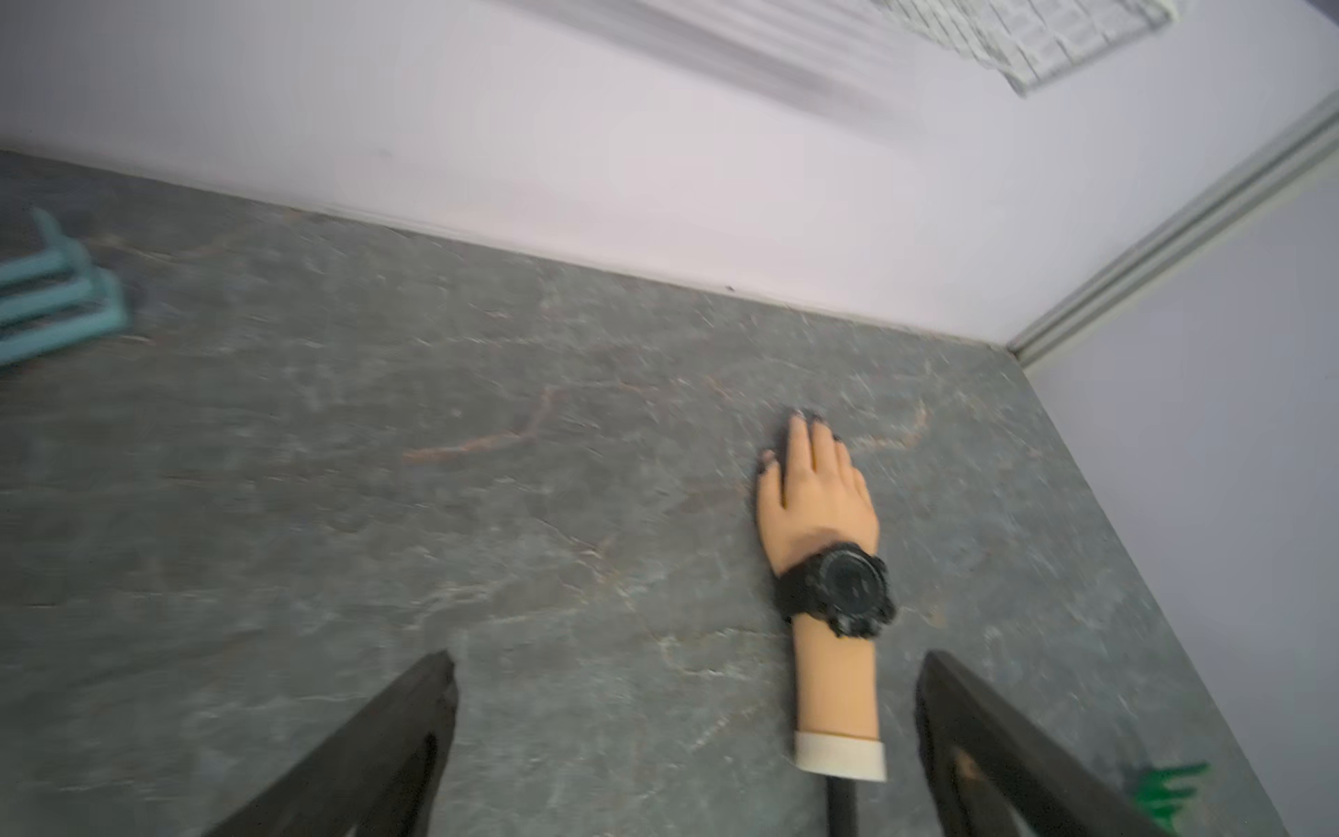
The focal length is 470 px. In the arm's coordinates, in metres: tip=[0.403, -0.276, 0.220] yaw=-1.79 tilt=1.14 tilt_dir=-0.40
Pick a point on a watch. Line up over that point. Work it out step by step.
Watch: pixel (844, 587)
Going straight down, the gripper lands at: (537, 745)
Offset right in the image ≈ 0.163 m
Offset up in the image ≈ 0.074 m
Image right, in the arm's axes = (cos(yaw), sin(yaw)) = (cos(-1.79), sin(-1.79)) = (-0.217, -0.976)
Image up, in the arm's axes = (-sin(yaw), cos(yaw)) = (0.976, -0.217)
Move = offset right × image right + offset up × image up = 0.163 × (-0.217, -0.976) + 0.074 × (0.976, -0.217) = (0.037, -0.175) m
Target = tip + move = (0.403, -0.276) + (0.037, -0.175) = (0.440, -0.451) m
Distance to move = √(0.037² + (-0.175)²) = 0.179 m
Lined up before the move (within 0.02 m)? 0.179 ≥ 0.02, so no
